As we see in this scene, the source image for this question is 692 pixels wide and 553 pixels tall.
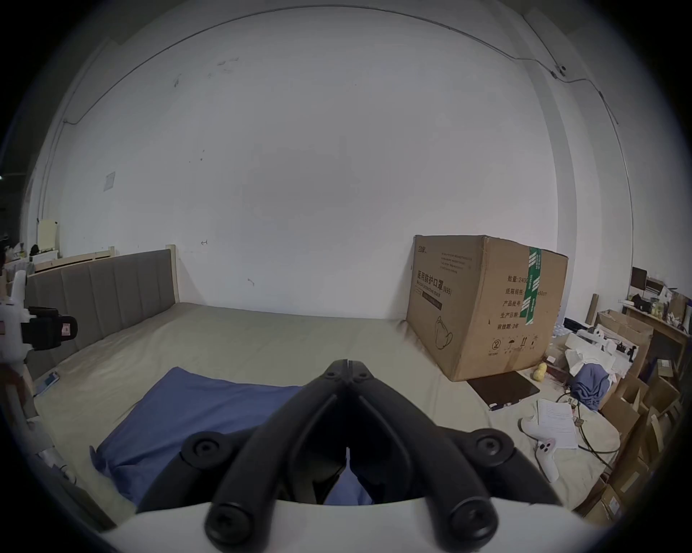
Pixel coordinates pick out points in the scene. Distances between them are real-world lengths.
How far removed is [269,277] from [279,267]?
88mm

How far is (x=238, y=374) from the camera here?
54.6 centimetres

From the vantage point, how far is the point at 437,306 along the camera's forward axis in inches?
31.25

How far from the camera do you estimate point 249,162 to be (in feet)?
3.24

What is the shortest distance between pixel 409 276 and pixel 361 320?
371mm

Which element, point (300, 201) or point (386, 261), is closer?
point (300, 201)

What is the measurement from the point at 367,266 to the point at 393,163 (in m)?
0.60

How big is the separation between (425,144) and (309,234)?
876 mm

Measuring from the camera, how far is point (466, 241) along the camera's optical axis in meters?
0.60

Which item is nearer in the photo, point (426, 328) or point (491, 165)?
point (426, 328)

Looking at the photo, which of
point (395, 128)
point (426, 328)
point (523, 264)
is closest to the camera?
point (523, 264)

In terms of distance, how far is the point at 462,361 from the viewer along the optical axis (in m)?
0.57

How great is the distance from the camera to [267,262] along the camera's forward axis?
1.10 m

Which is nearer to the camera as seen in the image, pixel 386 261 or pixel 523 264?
pixel 523 264

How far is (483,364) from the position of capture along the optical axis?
578 mm

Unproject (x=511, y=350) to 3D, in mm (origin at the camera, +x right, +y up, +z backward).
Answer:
(618, -273, -571)

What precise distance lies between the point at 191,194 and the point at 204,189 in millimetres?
106

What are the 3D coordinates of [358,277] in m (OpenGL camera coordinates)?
(0.073, -0.005, -1.137)

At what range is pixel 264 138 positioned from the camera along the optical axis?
37.89 inches

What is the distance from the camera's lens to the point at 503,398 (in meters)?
0.46

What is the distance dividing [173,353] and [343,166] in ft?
3.90

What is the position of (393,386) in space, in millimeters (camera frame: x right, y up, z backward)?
(151, -344, -574)

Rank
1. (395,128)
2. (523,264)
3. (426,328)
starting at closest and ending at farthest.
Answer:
(523,264), (426,328), (395,128)
